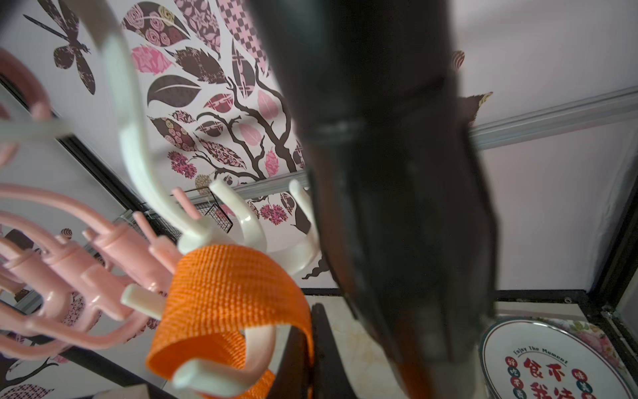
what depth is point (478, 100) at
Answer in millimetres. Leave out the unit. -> 381
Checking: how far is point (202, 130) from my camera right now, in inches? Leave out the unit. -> 21.4
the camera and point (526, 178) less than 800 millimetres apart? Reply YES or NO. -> YES.
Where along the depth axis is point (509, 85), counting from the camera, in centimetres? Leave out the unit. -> 35.9
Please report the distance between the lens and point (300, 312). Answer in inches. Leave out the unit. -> 3.1
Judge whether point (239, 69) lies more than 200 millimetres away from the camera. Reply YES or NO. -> YES.
